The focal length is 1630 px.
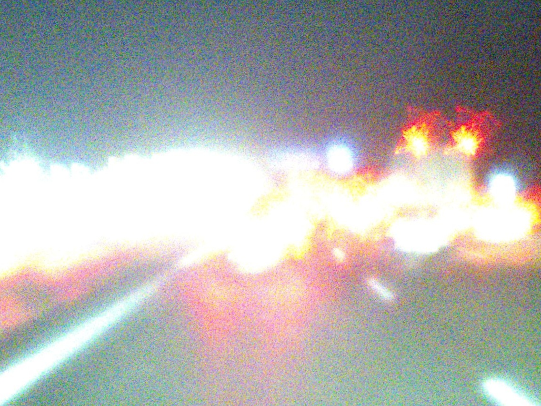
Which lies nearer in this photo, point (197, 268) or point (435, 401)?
point (435, 401)

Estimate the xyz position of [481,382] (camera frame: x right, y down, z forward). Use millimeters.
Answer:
(1793, 1514, 13809)

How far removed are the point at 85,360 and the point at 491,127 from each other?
58581 millimetres

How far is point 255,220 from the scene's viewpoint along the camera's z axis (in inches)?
1138

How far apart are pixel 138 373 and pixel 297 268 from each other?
585 inches

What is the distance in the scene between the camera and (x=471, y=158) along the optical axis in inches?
2879

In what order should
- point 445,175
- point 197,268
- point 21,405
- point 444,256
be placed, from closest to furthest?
point 21,405 → point 197,268 → point 444,256 → point 445,175

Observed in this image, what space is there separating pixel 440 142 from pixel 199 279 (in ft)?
148

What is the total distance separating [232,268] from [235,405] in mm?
16697

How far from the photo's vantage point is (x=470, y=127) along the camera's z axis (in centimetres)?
7304

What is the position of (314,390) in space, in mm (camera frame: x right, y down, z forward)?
(353, 1494, 13093)

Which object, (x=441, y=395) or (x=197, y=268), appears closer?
(x=441, y=395)

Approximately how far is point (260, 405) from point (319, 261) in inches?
662

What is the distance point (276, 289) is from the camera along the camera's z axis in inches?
1146

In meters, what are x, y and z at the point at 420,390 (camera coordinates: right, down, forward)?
(1.24, 1.53, 13.41)

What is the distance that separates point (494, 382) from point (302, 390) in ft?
6.04

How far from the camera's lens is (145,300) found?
983 inches

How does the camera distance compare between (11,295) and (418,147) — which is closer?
(11,295)

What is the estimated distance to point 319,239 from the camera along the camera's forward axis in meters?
29.1

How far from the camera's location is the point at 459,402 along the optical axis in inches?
492

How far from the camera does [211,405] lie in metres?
12.3

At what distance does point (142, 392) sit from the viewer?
13135 mm

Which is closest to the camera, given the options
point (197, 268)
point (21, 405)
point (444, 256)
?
point (21, 405)
